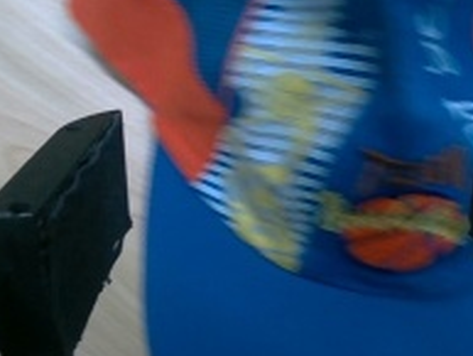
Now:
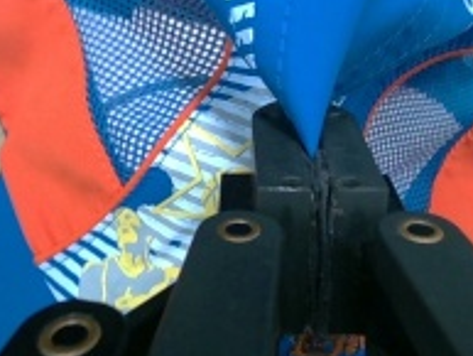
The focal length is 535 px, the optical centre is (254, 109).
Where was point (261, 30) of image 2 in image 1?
moved
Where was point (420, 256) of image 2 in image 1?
on the gripper
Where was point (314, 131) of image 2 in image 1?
moved
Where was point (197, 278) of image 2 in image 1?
on the gripper
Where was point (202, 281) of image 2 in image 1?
on the gripper
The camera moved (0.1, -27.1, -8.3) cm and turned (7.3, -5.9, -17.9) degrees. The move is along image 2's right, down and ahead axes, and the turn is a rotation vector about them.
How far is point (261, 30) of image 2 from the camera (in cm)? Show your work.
Same point in image 1: it moved, so can't triangulate
Estimated depth ≈ 9.4 cm
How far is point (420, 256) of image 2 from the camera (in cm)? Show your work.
Same point in image 1: it moves with the camera, so can't triangulate
Estimated depth ≈ 6.6 cm
